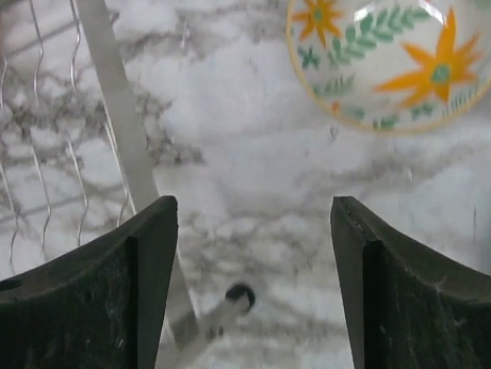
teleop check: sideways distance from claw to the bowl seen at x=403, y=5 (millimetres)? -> right: 93 millimetres
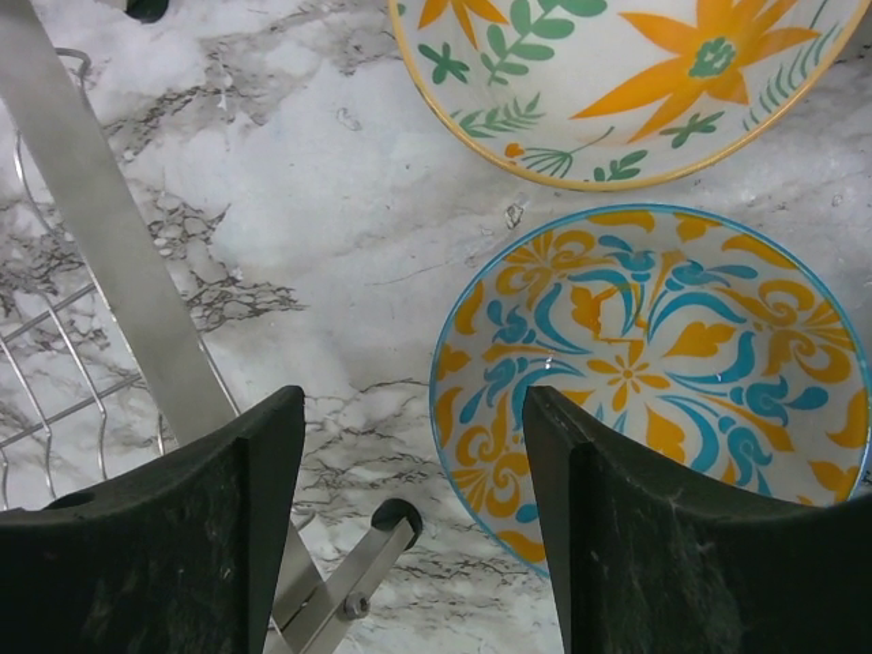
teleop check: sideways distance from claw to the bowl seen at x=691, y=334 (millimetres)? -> right: 95 millimetres
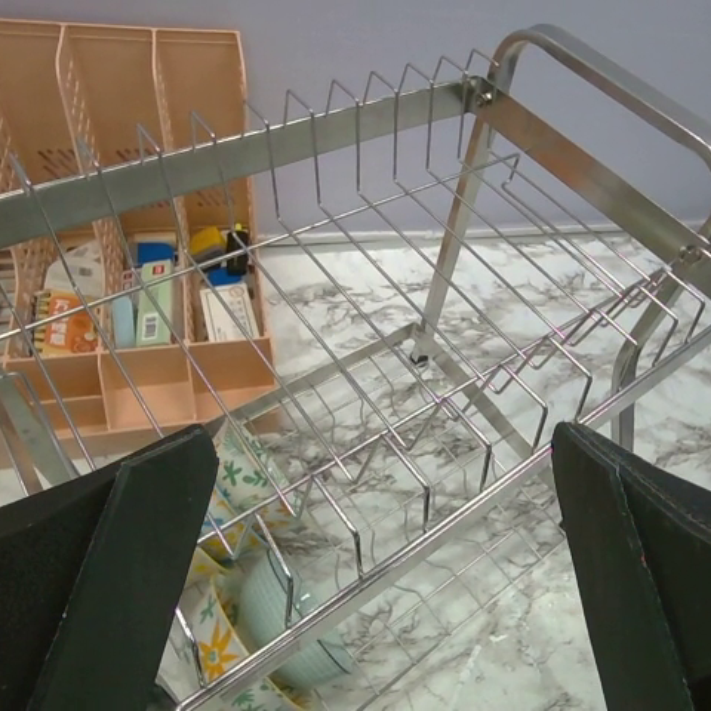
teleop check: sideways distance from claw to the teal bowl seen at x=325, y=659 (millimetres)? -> left: 54 millimetres
